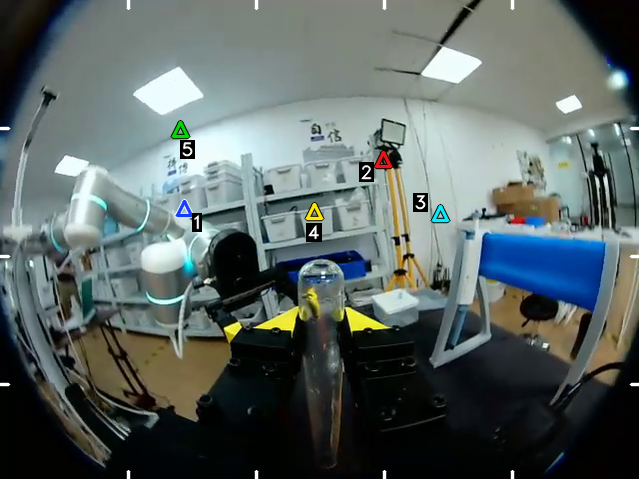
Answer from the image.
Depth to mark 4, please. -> 1.72 m
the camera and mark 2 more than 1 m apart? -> yes
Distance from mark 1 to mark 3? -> 2.99 m
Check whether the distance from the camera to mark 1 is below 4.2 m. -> yes
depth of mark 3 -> 2.42 m
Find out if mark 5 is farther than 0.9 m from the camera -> yes
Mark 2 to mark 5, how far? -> 2.64 m
